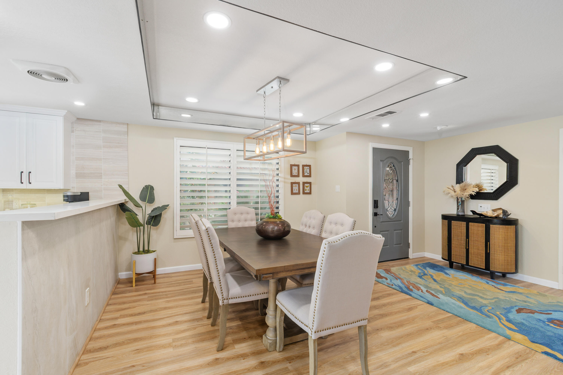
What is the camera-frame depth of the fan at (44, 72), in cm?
212.3
